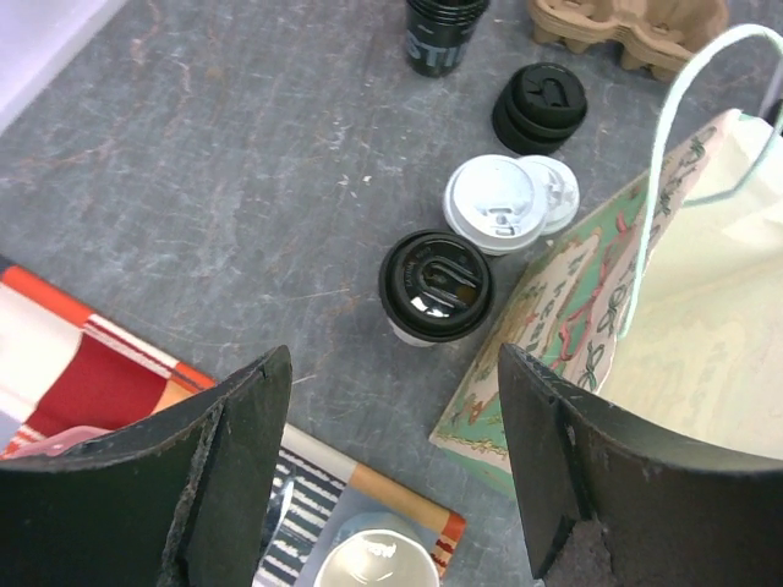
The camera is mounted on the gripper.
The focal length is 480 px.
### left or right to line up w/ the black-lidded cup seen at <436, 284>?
right

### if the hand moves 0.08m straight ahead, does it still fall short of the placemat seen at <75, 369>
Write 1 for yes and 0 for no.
1

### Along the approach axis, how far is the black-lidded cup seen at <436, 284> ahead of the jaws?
around 15.1cm

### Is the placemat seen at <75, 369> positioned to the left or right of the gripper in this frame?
left

